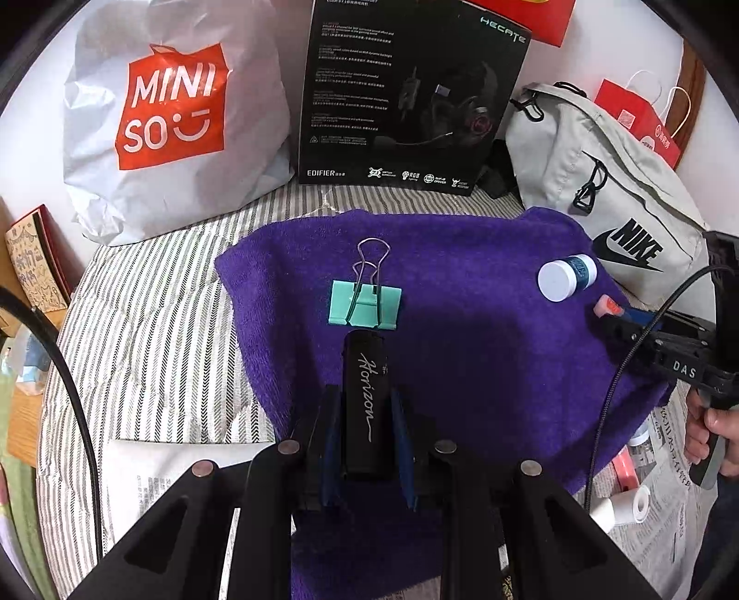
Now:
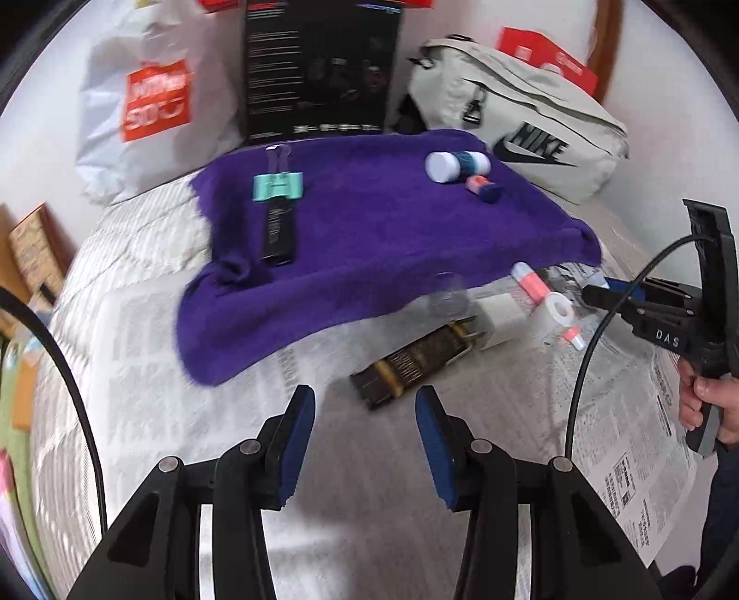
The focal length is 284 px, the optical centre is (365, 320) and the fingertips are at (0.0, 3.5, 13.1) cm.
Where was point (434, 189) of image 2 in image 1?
[546, 312]
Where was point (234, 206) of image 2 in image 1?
[292, 323]
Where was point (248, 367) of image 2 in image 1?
out of view
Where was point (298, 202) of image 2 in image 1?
[390, 336]
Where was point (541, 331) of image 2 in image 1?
[618, 521]
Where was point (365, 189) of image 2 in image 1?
[471, 312]
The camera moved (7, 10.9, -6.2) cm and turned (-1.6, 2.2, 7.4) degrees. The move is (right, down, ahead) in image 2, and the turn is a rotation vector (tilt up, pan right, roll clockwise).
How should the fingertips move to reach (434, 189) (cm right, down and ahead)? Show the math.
Same point in image 1: (546, 312)
Lens distortion: too large to triangulate
Depth ≈ 27.6 cm
Right of the camera ≈ 7.5 cm
Down from the camera ≈ -14.1 cm
From the fingertips = (right, down, depth) − fingertips = (7.5, -14.1, 27.6) − (0.0, 3.5, 13.1) = (7.5, -17.6, 14.5) cm
Would closing now pinch that exact spot? no
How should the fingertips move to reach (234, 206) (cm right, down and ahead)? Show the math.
Same point in image 1: (292, 323)
Lens distortion: too large to triangulate
Depth ≈ 21.2 cm
Right of the camera ≈ -11.3 cm
Down from the camera ≈ -9.9 cm
From the fingertips = (right, down, depth) − fingertips = (-11.3, -9.9, 21.2) − (0.0, 3.5, 13.1) = (-11.3, -13.4, 8.1) cm
Would closing now pinch that exact spot? no
